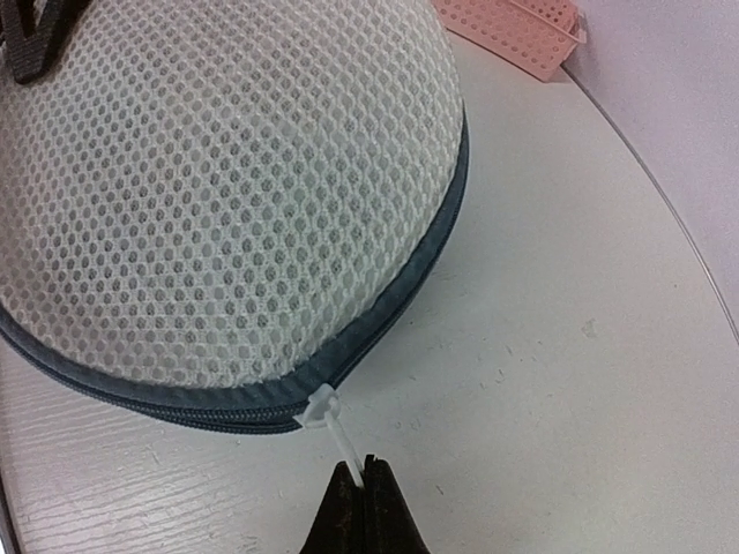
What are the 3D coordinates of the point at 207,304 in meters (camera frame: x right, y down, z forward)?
(-0.035, 0.006, 0.086)

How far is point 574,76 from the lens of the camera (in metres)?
0.534

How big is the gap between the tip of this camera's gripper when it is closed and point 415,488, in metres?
0.134

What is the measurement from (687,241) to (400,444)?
1.503ft

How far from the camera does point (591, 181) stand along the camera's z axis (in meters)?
0.375

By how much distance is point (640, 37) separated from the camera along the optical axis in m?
0.404

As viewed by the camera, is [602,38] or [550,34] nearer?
[550,34]

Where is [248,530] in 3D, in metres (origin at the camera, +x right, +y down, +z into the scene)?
(-0.060, 0.134, 0.176)

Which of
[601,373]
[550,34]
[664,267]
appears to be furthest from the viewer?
[550,34]

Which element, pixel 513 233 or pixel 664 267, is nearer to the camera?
pixel 513 233

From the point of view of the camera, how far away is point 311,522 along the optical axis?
18.5cm

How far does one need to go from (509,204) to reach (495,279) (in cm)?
8.1

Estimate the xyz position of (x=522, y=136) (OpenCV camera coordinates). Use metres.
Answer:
(0.169, -0.148, 0.376)

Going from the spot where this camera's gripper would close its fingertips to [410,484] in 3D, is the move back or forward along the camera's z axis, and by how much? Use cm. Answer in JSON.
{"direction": "forward", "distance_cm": 11.2}

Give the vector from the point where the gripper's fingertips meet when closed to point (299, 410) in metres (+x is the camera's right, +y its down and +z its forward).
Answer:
(-0.015, -0.021, -0.008)

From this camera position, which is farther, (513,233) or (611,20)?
(611,20)

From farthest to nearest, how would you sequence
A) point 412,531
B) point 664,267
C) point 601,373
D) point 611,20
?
point 611,20 → point 664,267 → point 601,373 → point 412,531

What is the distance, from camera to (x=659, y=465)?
0.793 feet

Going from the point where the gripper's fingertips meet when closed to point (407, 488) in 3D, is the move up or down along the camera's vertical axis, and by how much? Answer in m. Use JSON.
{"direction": "down", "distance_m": 0.069}

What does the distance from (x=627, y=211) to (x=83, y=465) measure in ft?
1.726

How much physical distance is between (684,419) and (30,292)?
1.459 ft

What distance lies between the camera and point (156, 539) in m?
0.160

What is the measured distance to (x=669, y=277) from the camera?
0.344 metres

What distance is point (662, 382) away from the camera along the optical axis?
0.916 feet

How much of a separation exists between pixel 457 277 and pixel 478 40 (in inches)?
14.38

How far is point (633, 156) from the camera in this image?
1.431 ft

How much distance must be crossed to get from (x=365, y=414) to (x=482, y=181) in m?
0.219
